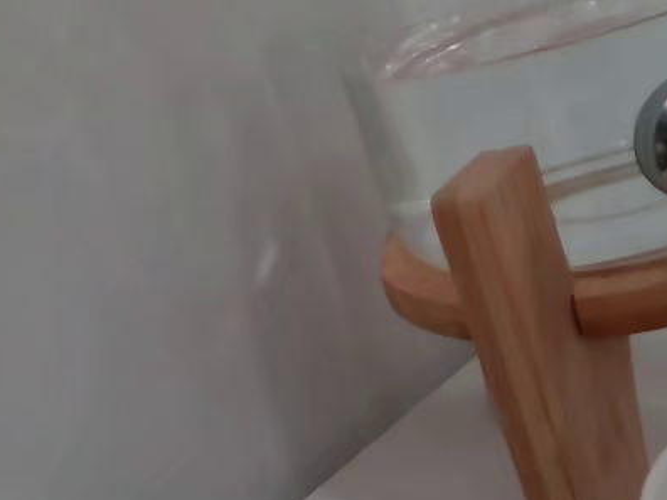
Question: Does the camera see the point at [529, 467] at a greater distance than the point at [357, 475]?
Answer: no

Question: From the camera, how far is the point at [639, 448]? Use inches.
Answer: The camera is 10.8 inches from the point at [639, 448].

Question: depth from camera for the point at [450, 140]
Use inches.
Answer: 10.7 inches from the camera.

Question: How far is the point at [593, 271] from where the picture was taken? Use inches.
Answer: 10.3 inches.

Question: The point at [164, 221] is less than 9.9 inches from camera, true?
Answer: no

